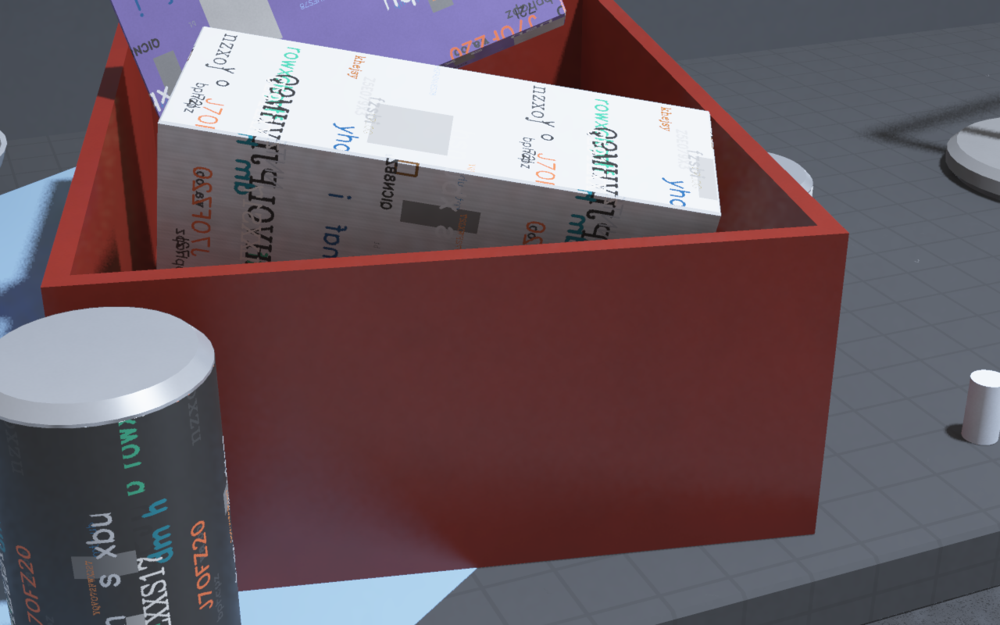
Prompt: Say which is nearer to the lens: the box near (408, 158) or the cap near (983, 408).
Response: the box

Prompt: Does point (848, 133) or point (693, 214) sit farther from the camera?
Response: point (848, 133)

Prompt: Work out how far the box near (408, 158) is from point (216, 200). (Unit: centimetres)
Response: 6.9 cm

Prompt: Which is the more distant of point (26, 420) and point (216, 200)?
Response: point (216, 200)

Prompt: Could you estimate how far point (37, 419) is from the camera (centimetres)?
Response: 36.5 cm

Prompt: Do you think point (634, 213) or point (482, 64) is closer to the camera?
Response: point (634, 213)

